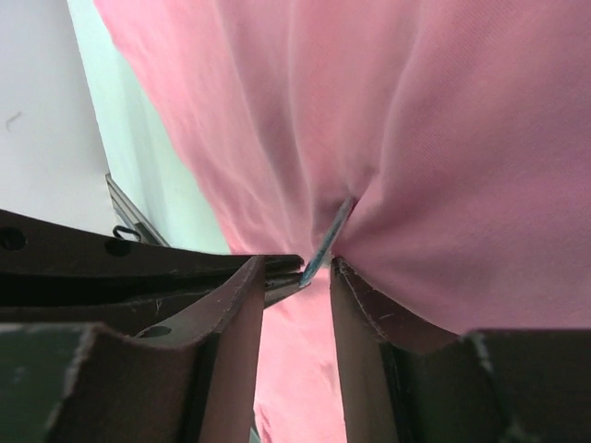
> How much distance separates the camera from pixel x=525, y=297?
(a) 10.4 cm
(b) 5.2 cm
(c) 7.4 cm
(d) 14.6 cm
a
> In terms of distance from the camera, does pixel x=223, y=32 exceed pixel x=479, y=200?
(a) No
(b) Yes
b
> Please tell me the depth of pixel x=254, y=306 as seen from the camera.
(a) 24.0 cm
(b) 2.3 cm
(c) 5.0 cm
(d) 11.0 cm
d
> Could you estimate how far pixel x=357, y=247 is from the camera?
(a) 10.5 cm
(b) 7.2 cm
(c) 15.2 cm
c
> distance from camera to pixel x=514, y=266?
(a) 49.7 cm
(b) 22.8 cm
(c) 108.7 cm
(d) 10.4 cm
d
> How far from the camera would you say pixel x=245, y=72 is?
(a) 19.0 cm
(b) 9.8 cm
(c) 36.9 cm
a
